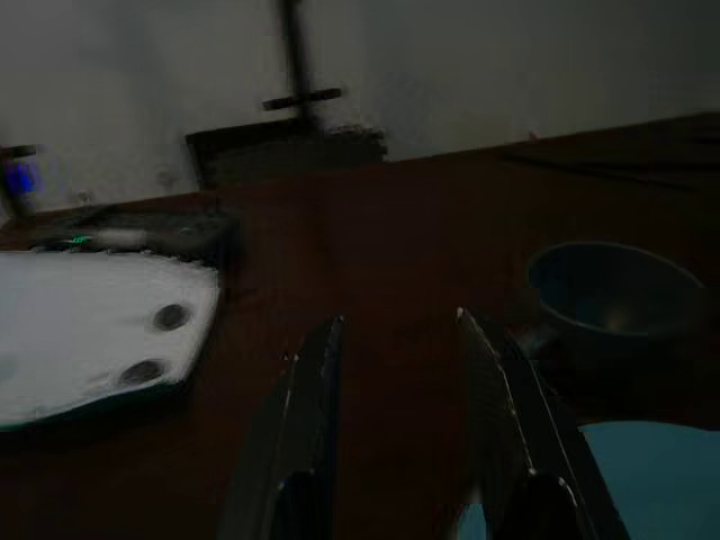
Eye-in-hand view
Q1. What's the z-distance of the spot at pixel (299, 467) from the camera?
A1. 0.066 metres

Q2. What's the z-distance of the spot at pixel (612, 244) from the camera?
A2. 0.301 metres

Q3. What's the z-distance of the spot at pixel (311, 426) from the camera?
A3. 0.073 metres

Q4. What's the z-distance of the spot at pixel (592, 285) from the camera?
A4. 0.313 metres

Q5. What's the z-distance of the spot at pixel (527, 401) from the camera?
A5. 0.076 metres

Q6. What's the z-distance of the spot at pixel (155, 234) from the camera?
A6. 0.441 metres

